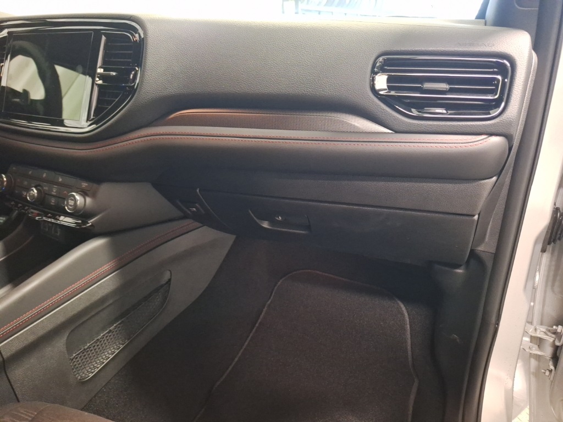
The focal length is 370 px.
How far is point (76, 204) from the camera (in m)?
0.56
